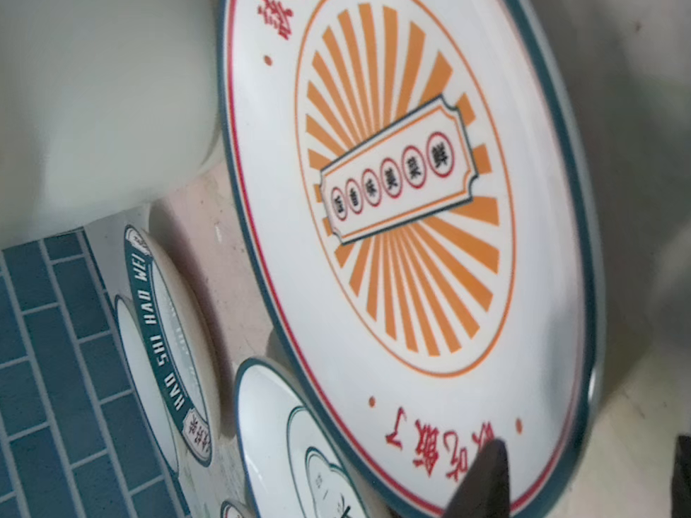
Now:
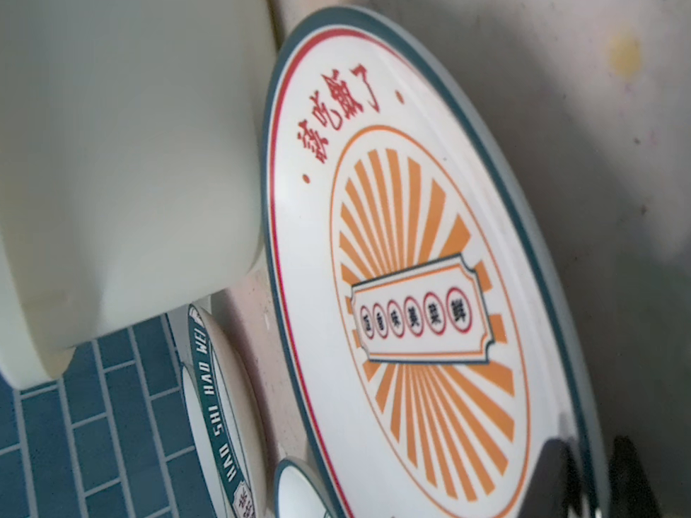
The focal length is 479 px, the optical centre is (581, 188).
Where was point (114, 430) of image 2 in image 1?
[38, 373]
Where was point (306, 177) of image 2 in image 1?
[268, 59]
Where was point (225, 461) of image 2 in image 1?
[172, 391]
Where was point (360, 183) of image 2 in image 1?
[329, 53]
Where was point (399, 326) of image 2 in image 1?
[376, 194]
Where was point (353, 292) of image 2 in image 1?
[322, 176]
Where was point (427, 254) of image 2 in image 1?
[405, 106]
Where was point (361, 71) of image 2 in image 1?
out of view
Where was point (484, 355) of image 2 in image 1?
[468, 193]
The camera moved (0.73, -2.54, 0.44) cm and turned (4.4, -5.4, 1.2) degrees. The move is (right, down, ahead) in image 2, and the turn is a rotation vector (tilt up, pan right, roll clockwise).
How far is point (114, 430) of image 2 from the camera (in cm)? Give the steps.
In image 1: (38, 373)
Lens distortion: small, but non-square pixels can throw off triangulation
Estimated depth ≈ 68.9 cm
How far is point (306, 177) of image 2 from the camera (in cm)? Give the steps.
In image 1: (268, 59)
Lens distortion: small, but non-square pixels can throw off triangulation
Estimated depth ≈ 16.9 cm
